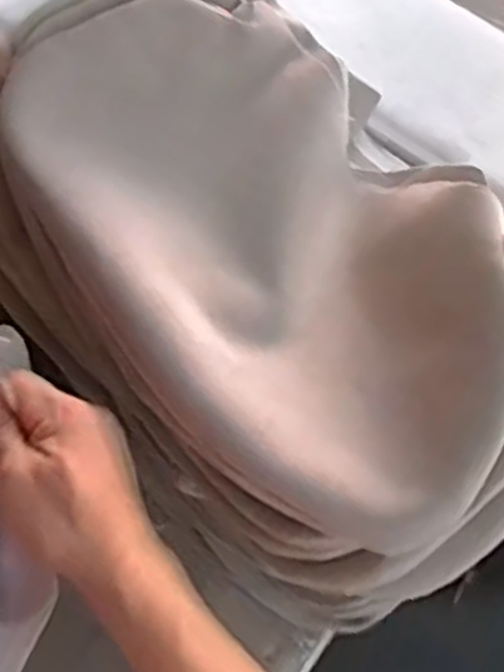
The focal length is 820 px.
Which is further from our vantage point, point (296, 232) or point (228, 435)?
point (296, 232)

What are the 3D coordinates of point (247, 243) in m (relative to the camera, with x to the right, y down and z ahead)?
(-0.003, -0.067, 0.585)

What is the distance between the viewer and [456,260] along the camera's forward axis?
1.691 ft

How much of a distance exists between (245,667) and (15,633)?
0.136 meters

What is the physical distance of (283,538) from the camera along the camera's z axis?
52.4 cm

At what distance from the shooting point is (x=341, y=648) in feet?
4.503

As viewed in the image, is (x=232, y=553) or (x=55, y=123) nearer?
(x=55, y=123)

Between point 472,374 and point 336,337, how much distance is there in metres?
0.102

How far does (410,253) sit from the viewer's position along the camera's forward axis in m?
0.560

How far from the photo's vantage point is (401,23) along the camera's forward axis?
0.786 m

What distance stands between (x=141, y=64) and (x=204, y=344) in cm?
22.8

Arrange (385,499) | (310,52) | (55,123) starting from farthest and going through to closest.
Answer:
(310,52) > (55,123) > (385,499)

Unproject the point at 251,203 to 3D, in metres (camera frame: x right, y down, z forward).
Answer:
(-0.001, -0.098, 0.595)

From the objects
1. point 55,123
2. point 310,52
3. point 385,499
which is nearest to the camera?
point 385,499

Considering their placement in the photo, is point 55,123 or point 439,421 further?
point 55,123

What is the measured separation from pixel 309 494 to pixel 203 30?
14.18 inches

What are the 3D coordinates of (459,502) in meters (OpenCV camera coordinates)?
(0.115, 0.089, 0.477)

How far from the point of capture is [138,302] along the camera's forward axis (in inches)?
20.50

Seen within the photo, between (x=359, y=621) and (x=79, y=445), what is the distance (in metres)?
0.306

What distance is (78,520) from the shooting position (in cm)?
44.9

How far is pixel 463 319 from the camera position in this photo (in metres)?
0.506

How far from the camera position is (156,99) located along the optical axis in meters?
0.593

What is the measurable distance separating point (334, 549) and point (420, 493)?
7.2 cm
